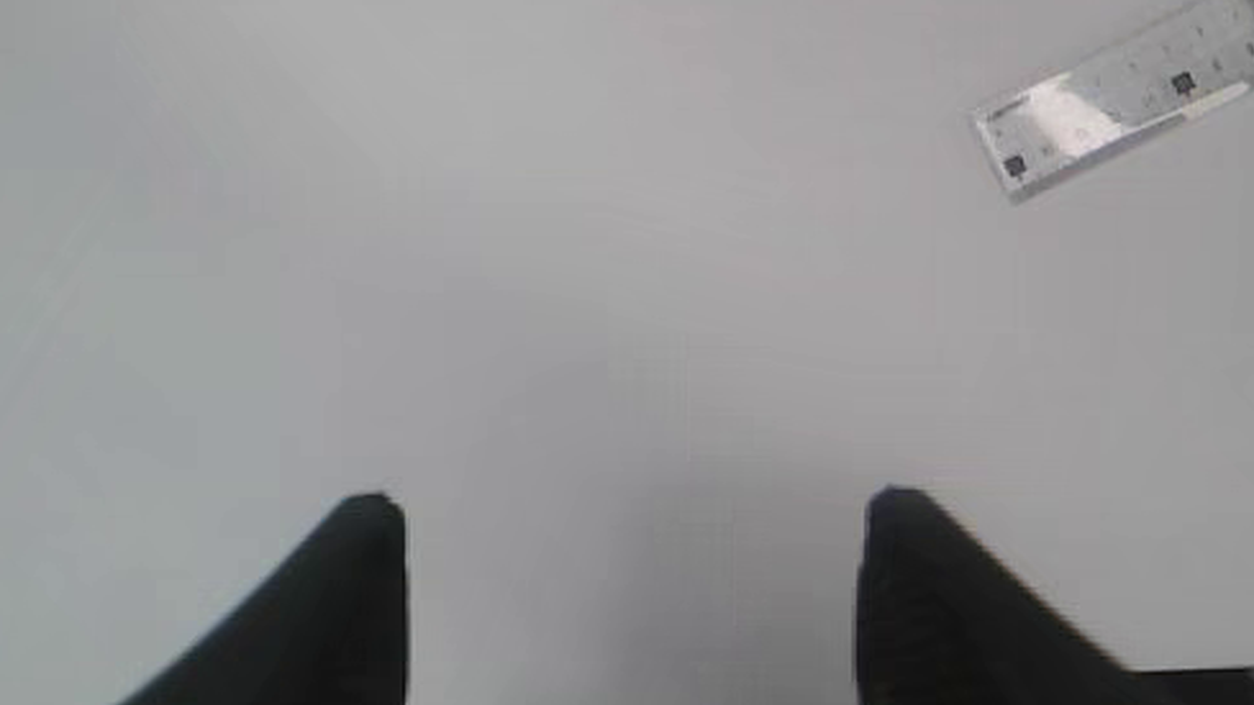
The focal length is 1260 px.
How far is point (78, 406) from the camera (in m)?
0.351
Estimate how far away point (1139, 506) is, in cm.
36.2
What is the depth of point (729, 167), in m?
0.353
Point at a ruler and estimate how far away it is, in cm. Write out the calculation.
Pixel: (1198, 60)
Opposite edges: (1197, 1), (1243, 92)
Apparent size = √((1243 − 1197)² + (92 − 1)²) = 102 px
Real size ≈ 2.8 cm
Depth = focal length × real size ÷ apparent size = 1260 × 2.8 ÷ 102 = 34.6 cm
